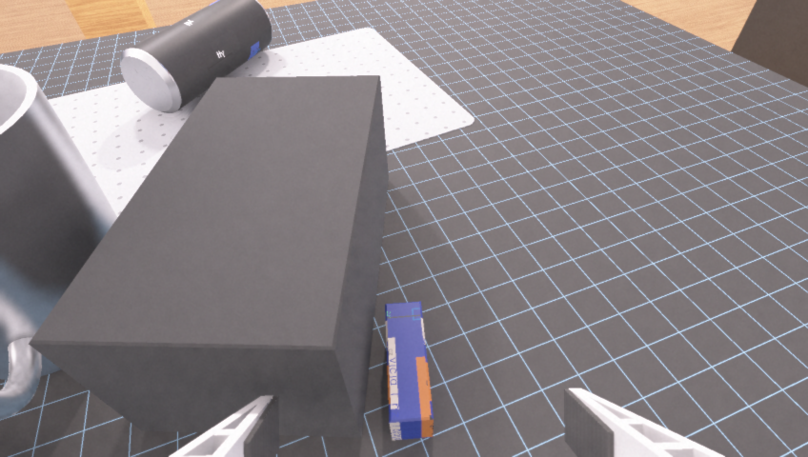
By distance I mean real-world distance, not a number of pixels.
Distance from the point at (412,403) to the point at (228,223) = 9.6 cm
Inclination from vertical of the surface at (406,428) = 0 degrees
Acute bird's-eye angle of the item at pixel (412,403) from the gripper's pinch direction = 88 degrees
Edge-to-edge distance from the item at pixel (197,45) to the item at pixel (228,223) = 10.5 cm
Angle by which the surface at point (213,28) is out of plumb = 47 degrees
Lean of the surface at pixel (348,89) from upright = 90 degrees
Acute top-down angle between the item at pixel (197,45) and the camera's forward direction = 24 degrees
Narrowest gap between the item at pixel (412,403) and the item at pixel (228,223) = 0.7 cm
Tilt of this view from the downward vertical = 44 degrees
